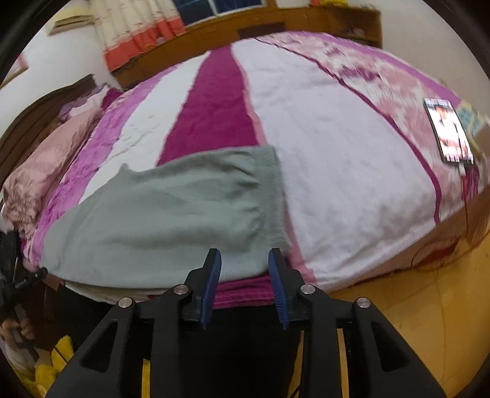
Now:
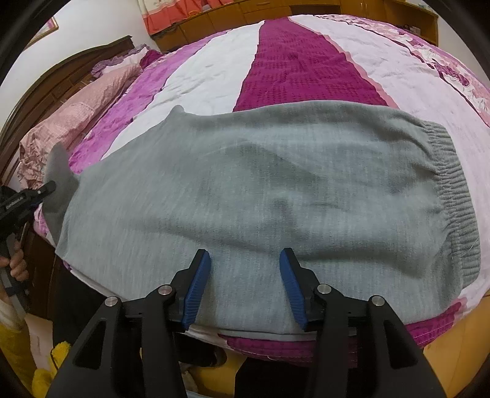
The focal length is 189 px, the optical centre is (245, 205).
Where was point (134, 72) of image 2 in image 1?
[97, 115]
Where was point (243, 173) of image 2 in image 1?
[152, 206]
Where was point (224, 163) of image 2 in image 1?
[144, 202]
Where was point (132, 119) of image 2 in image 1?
[98, 168]
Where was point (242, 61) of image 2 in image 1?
[171, 113]
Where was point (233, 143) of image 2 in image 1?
[149, 189]
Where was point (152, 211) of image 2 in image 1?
[112, 233]
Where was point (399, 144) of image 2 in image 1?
[232, 172]
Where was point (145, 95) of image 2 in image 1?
[106, 144]
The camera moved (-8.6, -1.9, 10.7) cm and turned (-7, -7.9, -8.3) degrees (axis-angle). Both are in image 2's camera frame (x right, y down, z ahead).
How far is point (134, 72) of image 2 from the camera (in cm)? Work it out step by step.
Same point in image 1: (97, 115)
Lens distortion: too large to triangulate
Depth by eye: about 75.0 cm
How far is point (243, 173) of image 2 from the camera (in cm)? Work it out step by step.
Same point in image 1: (152, 206)
Lens distortion: too large to triangulate
Depth by eye: about 13.4 cm
